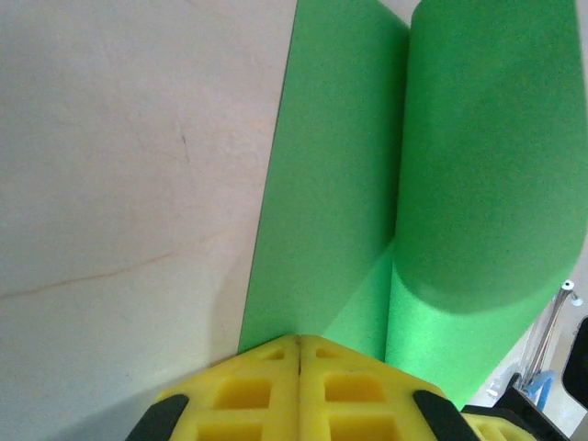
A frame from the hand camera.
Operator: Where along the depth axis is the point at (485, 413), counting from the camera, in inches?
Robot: 6.5 in.
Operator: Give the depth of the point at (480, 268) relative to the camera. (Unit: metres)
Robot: 0.091 m.
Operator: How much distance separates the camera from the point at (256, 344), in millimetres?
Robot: 84 mm.
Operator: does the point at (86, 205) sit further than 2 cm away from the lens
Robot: Yes.
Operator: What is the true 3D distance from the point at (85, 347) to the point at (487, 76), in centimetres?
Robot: 9.3 cm.
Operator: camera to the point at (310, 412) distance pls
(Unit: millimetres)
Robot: 58 mm.
